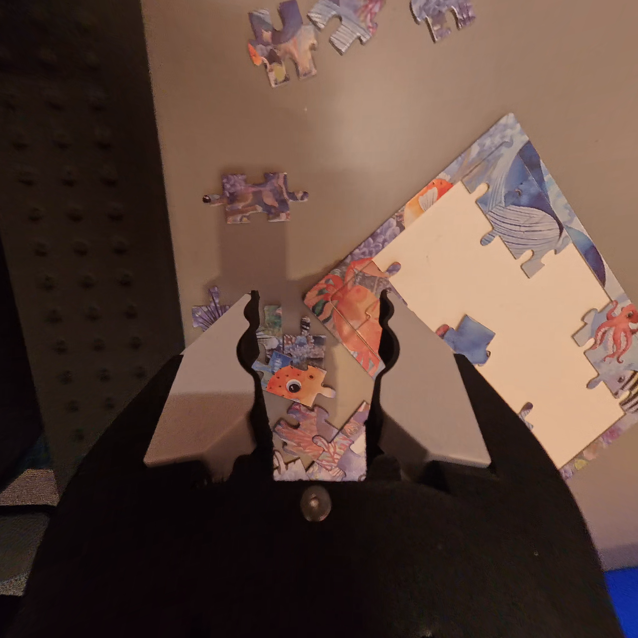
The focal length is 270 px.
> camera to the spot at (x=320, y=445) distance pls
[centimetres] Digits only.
23.1
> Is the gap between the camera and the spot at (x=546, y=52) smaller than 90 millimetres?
no
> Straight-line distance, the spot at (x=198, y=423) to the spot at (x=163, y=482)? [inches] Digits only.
0.6
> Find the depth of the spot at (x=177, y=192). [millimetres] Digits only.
194
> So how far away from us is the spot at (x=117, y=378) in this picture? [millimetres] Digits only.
188
